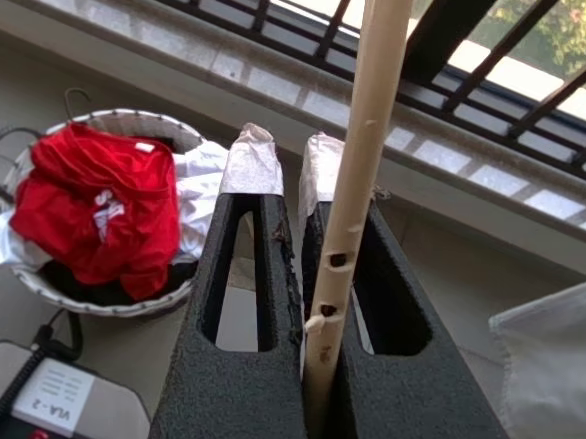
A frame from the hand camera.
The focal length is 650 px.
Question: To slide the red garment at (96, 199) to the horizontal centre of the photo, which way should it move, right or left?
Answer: right

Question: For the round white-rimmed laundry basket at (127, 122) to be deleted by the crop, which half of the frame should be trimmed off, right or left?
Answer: left

